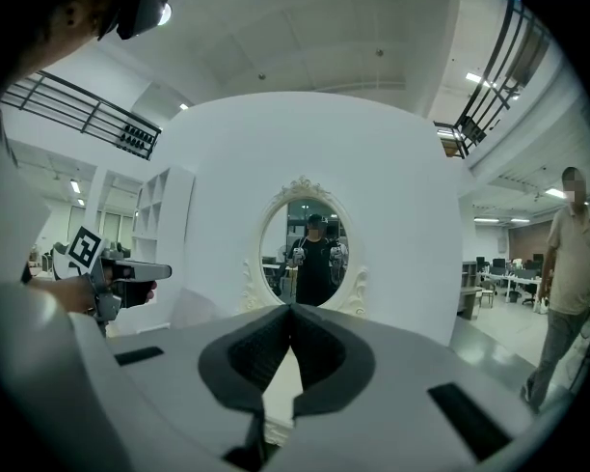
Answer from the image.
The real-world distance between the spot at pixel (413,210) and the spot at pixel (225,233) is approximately 100.4 cm.
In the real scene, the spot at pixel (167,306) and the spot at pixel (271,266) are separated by 97.3 cm, point to point.
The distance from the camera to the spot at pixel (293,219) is 71.9 cm.
